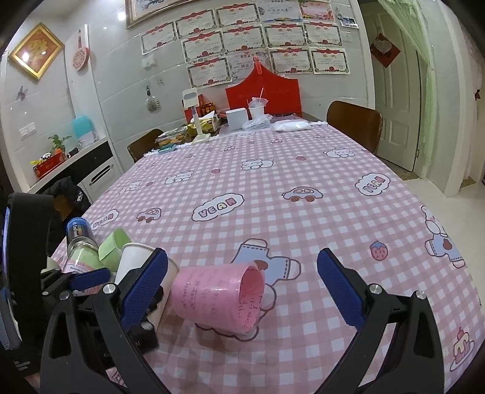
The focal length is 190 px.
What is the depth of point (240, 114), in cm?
78.3
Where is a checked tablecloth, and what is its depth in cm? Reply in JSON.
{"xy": [273, 187], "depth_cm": 34.7}
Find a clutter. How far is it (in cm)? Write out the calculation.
Location: (242, 118)
Edge pixels: (227, 121), (248, 117)
Span in the image = sqrt((248 - 227)**2 + (121 - 117)**2) = 21 px
Physical span ~ 9.6 cm
Depth = focal length * physical span / span in the image = 190 * 9.6 / 21 = 86.9 cm
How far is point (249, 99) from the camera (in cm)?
93.3
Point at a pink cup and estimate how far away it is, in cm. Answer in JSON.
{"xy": [218, 298], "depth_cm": 12.7}
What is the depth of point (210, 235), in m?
0.27
